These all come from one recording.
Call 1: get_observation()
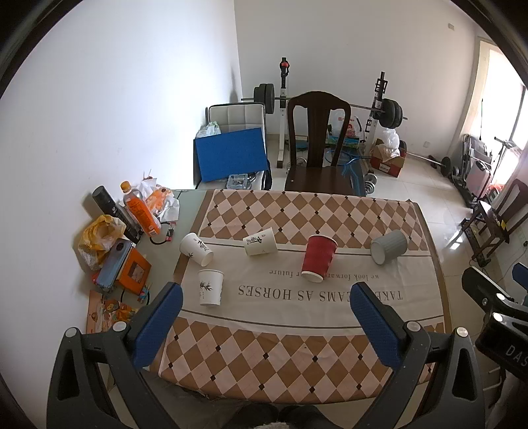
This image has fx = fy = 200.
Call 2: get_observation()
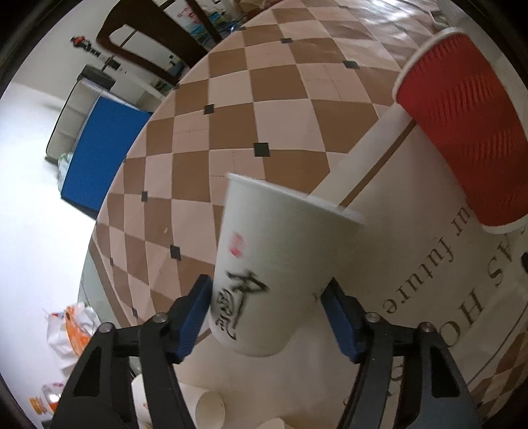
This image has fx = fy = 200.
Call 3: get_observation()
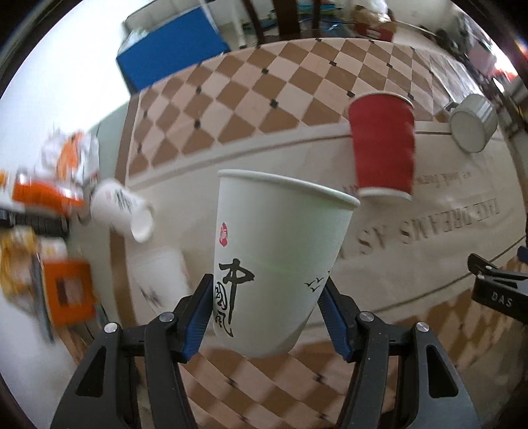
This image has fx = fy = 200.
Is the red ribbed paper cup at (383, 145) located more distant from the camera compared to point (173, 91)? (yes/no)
no

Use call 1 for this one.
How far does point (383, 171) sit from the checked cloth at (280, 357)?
roughly 2.247 meters

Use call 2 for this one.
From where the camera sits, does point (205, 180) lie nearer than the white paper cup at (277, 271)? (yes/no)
no

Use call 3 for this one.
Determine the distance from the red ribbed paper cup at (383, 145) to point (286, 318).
roughly 0.178 meters

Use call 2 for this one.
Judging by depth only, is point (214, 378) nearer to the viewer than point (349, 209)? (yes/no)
no

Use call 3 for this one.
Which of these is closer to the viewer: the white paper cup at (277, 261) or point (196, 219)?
the white paper cup at (277, 261)

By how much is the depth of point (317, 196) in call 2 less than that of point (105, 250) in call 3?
0.145 meters

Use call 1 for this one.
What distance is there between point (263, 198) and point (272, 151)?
roughly 1.670 meters

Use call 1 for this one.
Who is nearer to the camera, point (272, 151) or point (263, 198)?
point (263, 198)

